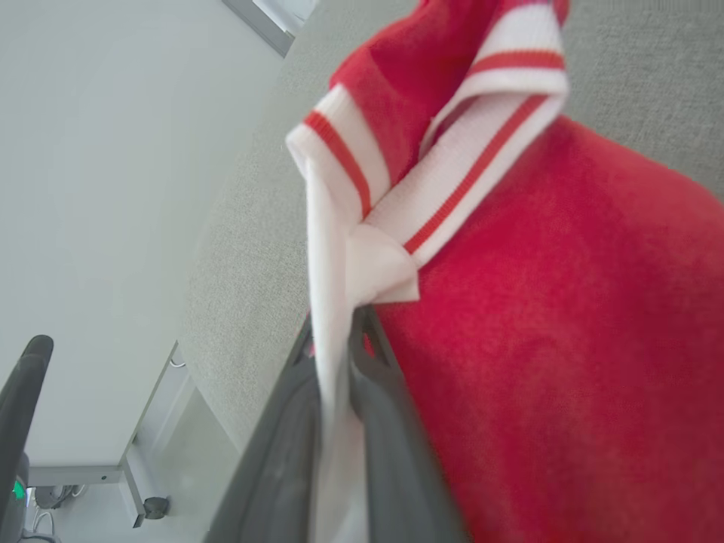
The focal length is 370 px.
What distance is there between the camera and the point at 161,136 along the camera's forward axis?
64.8 cm

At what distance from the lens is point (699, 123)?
5.10 inches

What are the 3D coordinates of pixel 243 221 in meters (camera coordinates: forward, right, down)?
(0.360, -0.116, -0.049)

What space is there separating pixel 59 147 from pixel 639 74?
716mm

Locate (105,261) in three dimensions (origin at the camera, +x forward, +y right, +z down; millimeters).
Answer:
(648, -457, -18)

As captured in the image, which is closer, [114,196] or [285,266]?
[285,266]

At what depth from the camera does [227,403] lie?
0.29 metres

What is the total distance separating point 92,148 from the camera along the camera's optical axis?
0.58 metres

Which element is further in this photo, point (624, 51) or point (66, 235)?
point (66, 235)

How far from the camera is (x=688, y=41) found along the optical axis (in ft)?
0.46

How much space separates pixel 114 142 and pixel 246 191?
0.39 meters

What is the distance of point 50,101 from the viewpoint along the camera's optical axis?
52.6 cm

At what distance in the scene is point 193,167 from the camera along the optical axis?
695 mm

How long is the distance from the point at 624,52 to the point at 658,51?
1.2 centimetres

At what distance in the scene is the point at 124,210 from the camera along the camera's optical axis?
2.093ft

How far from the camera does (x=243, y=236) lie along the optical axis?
1.145ft

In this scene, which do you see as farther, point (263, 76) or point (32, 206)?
point (263, 76)

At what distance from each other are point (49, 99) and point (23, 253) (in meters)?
0.24

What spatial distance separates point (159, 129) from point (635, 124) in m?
0.71

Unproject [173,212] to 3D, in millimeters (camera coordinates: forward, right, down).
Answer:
(691, -356, -111)

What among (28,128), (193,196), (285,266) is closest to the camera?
(285,266)

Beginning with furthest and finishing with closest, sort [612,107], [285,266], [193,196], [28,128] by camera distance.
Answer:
[193,196] > [28,128] > [285,266] > [612,107]

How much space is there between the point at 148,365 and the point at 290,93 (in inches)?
25.52
